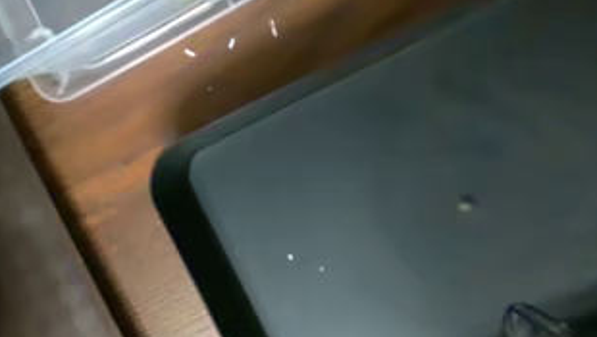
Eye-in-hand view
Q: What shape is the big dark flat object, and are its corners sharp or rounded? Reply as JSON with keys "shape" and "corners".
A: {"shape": "rectangular", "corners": "rounded"}
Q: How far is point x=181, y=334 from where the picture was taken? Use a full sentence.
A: The depth of point x=181, y=334 is 35.7 centimetres.
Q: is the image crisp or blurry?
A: Blurry, low detail
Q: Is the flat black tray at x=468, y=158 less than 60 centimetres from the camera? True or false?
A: True.
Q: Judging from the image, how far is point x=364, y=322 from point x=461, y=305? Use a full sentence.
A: Point x=461, y=305 lies at a distance from point x=364, y=322 of about 4.9 centimetres.
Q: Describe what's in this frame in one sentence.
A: A flat black object with a raised edge sits on a brown wooden surface, with a few tiny white bits scattered around and part of a clear plastic container at the top left.
